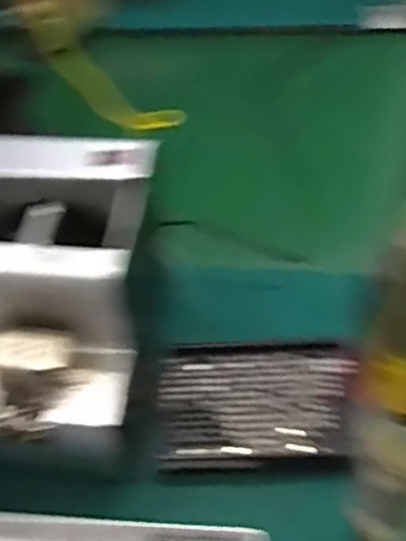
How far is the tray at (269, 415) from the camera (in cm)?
47.7
